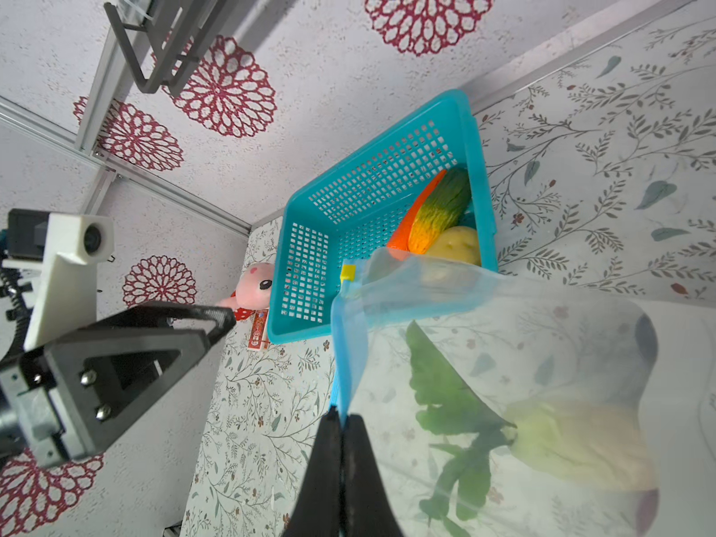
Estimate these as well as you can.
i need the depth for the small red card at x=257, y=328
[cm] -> It's 66.0 cm away.
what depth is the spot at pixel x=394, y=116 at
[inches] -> Roughly 21.6 in.
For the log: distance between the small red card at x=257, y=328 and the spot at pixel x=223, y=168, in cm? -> It comes to 37.0 cm.
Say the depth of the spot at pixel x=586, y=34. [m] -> Depth: 0.401 m.
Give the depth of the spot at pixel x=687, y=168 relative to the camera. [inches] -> 11.4 in, roughly.
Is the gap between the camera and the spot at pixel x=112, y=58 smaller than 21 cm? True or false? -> False
